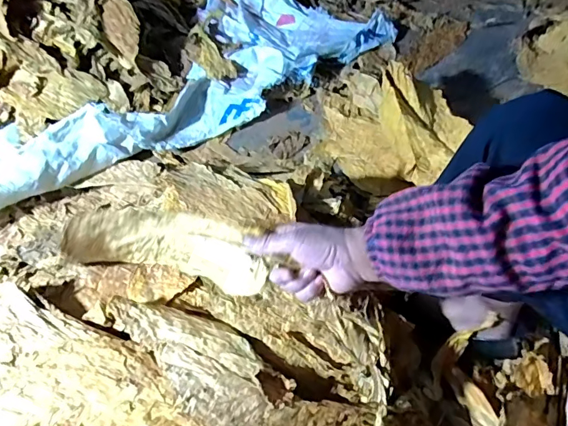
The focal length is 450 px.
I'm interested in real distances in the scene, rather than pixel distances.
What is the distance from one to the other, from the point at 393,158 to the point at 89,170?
1.983 feet

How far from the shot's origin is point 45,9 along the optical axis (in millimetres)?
999

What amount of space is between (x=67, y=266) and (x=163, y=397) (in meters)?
0.30

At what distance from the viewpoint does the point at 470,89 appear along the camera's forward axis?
1.05 metres

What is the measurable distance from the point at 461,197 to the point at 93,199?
28.81 inches

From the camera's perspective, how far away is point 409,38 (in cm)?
111.7

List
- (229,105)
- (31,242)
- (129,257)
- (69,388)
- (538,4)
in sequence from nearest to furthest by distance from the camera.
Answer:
1. (69,388)
2. (129,257)
3. (31,242)
4. (229,105)
5. (538,4)

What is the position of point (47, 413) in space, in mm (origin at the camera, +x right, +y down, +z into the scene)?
(-283, 239, 539)

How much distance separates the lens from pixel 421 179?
81.9 cm

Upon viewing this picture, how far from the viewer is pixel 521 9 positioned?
3.887 feet

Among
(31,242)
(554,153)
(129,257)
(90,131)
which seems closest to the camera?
(554,153)

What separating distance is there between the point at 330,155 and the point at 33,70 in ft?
2.19

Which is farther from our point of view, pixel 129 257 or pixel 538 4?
pixel 538 4

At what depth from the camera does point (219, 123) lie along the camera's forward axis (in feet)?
3.24

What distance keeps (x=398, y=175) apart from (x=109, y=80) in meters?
0.66

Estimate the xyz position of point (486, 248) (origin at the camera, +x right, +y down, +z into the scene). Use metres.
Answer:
(0.163, 0.029, 0.362)

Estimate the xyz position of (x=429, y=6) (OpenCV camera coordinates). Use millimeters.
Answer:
(387, -549, 1190)

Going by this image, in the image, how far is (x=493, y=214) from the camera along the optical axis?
363 millimetres

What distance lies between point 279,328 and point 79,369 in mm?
258

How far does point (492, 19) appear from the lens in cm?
115.2

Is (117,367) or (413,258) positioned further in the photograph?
(117,367)

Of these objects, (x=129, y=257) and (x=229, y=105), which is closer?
(x=129, y=257)

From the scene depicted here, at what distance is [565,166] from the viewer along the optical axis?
0.33 meters
